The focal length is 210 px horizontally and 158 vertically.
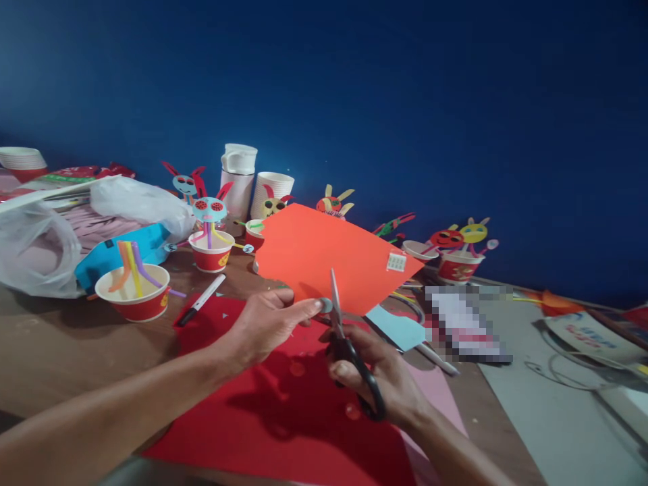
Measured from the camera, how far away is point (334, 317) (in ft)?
0.74

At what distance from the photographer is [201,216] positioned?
0.31 m

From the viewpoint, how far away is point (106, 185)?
9.37 inches

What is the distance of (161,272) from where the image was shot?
23.7 cm

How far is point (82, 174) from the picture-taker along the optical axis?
40.2 centimetres

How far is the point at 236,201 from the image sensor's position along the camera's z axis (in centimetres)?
42.0

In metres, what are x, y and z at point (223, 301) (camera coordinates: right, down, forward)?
(-0.163, 0.127, 0.319)

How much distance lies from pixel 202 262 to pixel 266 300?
0.22m

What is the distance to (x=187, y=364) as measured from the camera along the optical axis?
154mm

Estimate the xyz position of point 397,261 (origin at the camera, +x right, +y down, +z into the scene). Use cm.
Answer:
(7.8, 2.7, 26.1)

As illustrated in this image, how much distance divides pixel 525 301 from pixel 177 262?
74.4 cm

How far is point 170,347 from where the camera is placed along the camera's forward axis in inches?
9.03

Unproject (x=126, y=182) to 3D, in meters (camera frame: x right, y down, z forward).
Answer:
(-0.294, -0.121, 0.259)

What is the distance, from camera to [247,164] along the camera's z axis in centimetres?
37.6

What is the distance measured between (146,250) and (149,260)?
2.5 cm

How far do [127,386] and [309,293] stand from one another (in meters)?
0.19

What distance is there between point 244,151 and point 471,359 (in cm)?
58.7
